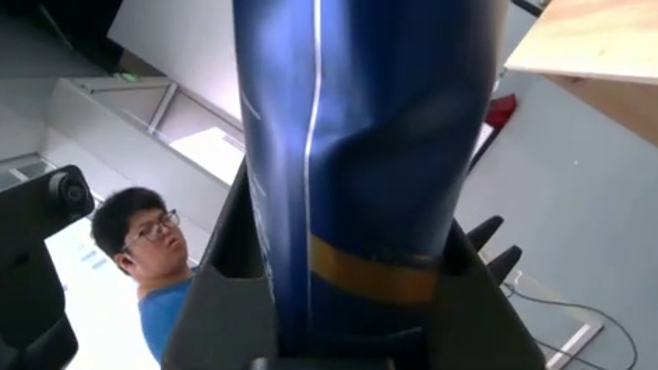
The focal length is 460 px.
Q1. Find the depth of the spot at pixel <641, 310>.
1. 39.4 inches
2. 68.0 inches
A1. 2

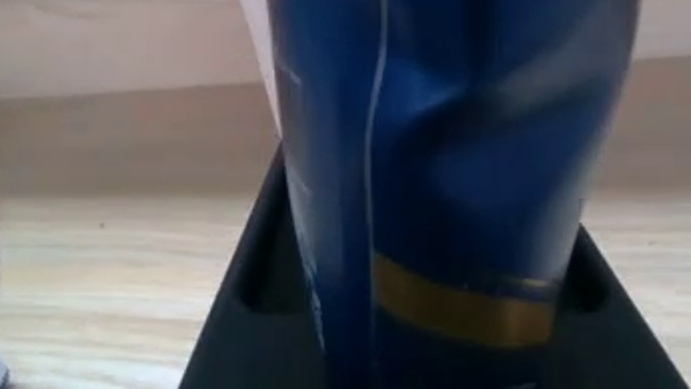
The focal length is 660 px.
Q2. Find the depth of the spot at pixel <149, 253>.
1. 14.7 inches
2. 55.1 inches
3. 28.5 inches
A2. 1

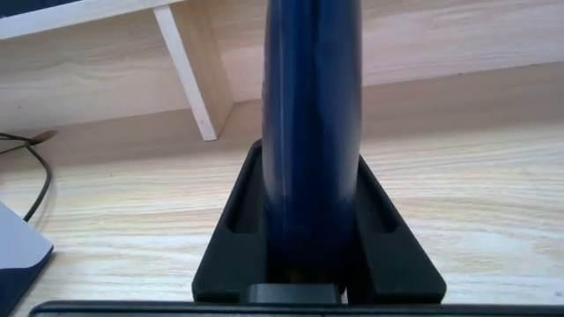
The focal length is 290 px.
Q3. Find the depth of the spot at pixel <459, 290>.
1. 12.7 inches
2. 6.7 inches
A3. 2

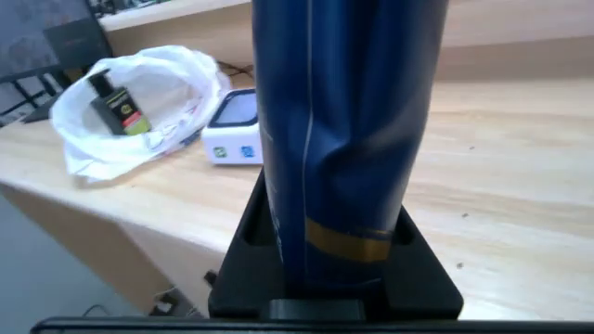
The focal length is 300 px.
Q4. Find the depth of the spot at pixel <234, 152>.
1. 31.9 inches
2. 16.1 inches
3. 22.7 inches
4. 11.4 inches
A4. 2

